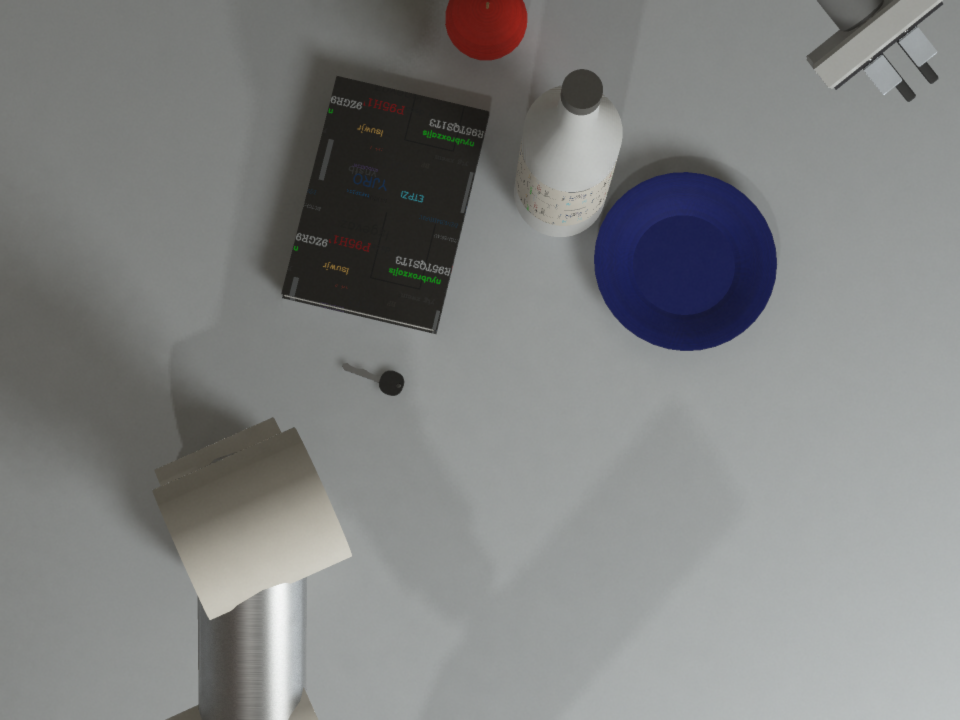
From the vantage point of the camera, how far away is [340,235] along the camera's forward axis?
7.530 ft

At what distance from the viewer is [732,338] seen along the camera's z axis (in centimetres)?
228.6

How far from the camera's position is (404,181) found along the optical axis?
7.563ft

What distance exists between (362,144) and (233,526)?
62.3cm

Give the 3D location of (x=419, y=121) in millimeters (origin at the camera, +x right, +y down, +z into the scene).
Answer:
(-50, -197, 2315)

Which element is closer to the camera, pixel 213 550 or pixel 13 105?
pixel 213 550

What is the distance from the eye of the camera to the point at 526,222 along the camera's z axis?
91.23 inches

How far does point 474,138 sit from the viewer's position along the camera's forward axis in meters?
2.314

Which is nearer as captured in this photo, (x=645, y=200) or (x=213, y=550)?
(x=213, y=550)

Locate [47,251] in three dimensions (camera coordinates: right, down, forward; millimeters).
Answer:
(-355, -89, 2303)

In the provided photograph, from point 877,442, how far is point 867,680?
19.4cm

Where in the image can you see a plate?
(685, 261)

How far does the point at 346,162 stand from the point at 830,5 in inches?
16.70

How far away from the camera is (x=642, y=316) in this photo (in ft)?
7.526

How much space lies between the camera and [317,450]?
227.8 cm

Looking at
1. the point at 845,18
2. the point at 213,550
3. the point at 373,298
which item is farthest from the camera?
the point at 373,298

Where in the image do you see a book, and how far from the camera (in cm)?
(385, 205), 230.1 cm

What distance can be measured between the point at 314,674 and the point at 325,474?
16.2 cm

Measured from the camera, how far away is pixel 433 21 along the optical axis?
234.9 centimetres
